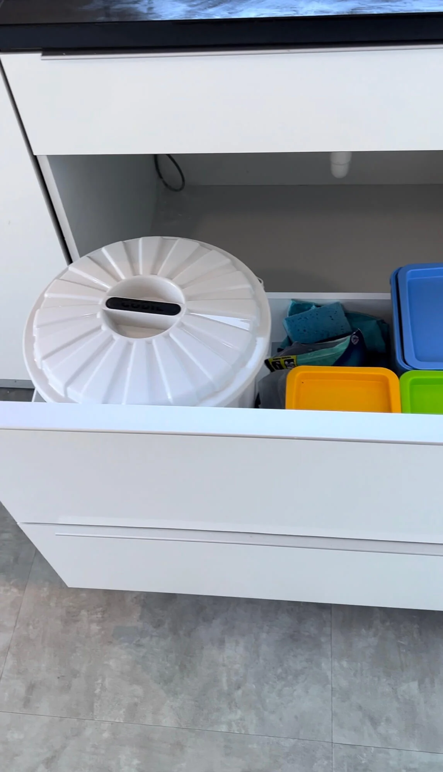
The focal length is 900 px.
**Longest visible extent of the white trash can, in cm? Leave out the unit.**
29.4

